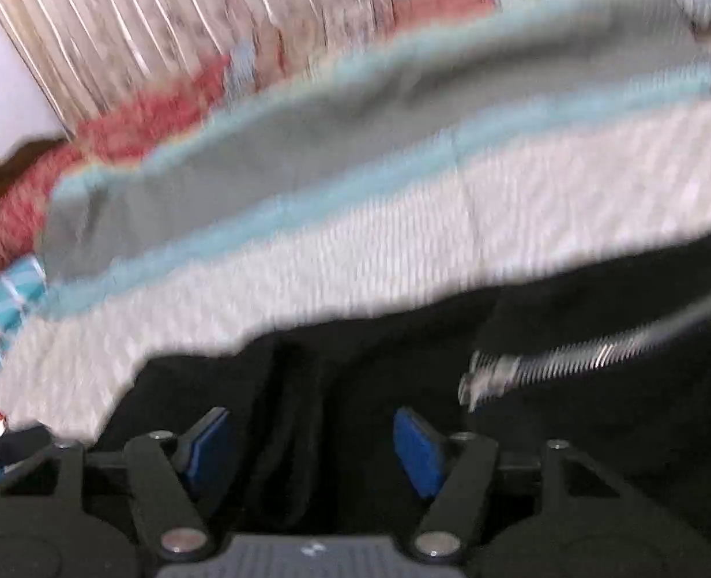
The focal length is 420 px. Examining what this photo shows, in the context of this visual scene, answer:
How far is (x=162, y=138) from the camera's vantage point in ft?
3.244

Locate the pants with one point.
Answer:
(608, 463)

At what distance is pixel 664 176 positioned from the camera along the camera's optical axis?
0.290 m

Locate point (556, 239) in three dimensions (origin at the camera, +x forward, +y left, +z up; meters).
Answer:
(0.297, -0.150, 0.038)

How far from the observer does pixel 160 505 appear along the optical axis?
0.197ft

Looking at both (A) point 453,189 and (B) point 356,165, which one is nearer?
(A) point 453,189

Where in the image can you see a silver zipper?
(578,360)

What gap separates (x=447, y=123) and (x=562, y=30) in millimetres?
269

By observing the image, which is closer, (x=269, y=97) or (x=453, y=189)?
(x=453, y=189)

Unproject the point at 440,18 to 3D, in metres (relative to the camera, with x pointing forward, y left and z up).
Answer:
(0.777, -0.193, 0.571)

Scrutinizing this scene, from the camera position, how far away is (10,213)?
882 mm

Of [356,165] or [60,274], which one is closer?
[356,165]

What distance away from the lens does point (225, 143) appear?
0.774 metres

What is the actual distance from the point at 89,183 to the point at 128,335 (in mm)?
588

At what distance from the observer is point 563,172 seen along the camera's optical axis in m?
0.358

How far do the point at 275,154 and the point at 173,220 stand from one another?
0.761 feet

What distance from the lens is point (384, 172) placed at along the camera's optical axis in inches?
21.89

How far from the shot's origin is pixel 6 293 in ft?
2.467

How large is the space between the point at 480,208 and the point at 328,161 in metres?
0.352
